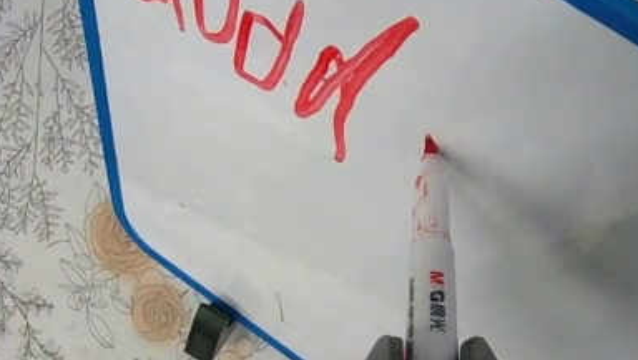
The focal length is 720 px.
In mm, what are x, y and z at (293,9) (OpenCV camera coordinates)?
(-6, -45, 200)

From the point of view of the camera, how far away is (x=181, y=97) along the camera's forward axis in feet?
0.828

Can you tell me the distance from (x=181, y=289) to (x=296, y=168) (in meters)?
0.140

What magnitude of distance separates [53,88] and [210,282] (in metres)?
0.134

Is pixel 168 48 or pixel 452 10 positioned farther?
pixel 168 48

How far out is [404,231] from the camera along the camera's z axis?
0.224 meters

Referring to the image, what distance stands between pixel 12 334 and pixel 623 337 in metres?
0.299

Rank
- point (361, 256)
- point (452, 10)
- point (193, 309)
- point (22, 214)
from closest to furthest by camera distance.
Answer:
point (452, 10) → point (361, 256) → point (193, 309) → point (22, 214)

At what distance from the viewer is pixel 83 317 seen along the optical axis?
362mm

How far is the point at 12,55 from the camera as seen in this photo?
0.389 meters

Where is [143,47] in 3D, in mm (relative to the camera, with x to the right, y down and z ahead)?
(-54, -41, 245)

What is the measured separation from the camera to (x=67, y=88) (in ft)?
1.246

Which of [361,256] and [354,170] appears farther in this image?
[361,256]

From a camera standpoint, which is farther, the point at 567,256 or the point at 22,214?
the point at 22,214

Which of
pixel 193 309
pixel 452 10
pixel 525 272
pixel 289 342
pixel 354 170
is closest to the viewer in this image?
pixel 452 10

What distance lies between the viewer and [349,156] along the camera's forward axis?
0.220 m

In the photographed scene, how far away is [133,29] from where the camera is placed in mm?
242

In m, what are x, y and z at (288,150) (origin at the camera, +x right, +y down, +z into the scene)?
(-0.009, -0.009, 0.237)

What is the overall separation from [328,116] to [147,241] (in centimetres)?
15.2

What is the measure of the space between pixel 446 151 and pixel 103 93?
13.7 cm

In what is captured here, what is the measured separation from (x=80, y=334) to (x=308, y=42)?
0.223 m

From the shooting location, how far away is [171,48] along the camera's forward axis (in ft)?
0.781

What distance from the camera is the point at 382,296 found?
0.249m
